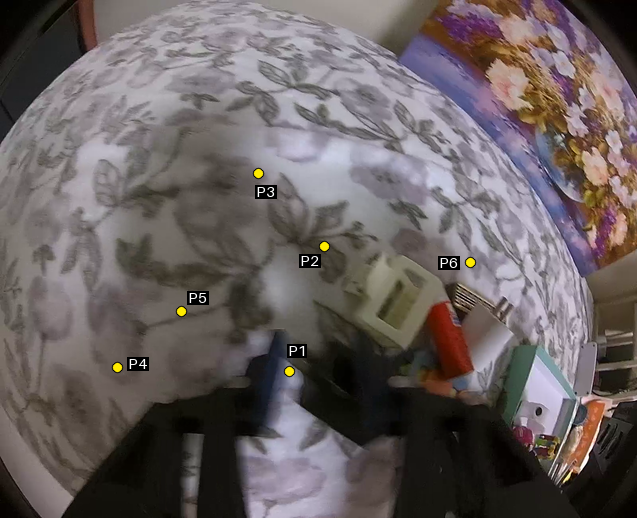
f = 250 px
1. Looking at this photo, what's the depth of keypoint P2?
It's about 15.8 centimeters away.
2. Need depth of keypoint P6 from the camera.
It's roughly 19.3 centimeters from the lens.
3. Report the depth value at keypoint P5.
It's roughly 12.7 centimeters from the lens.
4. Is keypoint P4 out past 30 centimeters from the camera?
Nope.
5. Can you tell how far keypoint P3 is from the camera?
Depth: 15.6 centimeters.
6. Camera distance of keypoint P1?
13.8 centimeters from the camera.
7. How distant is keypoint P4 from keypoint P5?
6.2 centimeters
